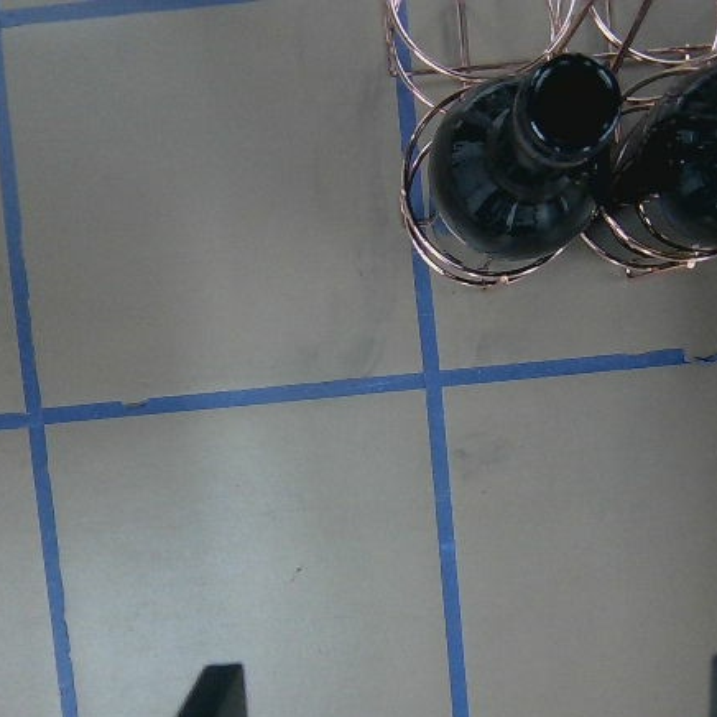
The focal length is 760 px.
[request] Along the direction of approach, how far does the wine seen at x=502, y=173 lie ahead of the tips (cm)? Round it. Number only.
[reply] 11
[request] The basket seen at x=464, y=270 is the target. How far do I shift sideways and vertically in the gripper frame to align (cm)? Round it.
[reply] 2 right; 10 up
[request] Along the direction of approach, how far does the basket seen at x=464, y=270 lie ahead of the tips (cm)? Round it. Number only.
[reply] 30
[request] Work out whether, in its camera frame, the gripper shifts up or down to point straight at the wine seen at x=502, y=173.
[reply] up
